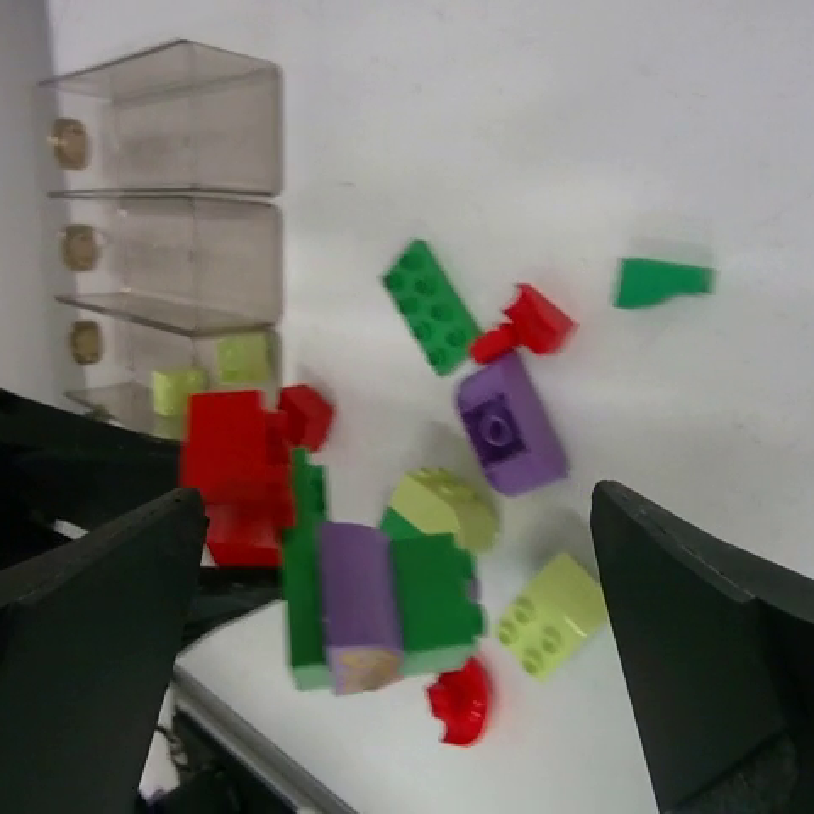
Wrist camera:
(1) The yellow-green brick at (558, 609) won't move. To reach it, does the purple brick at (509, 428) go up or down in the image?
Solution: Down
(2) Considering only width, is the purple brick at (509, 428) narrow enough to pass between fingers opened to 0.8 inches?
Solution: No
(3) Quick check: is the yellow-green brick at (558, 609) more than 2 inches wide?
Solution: No
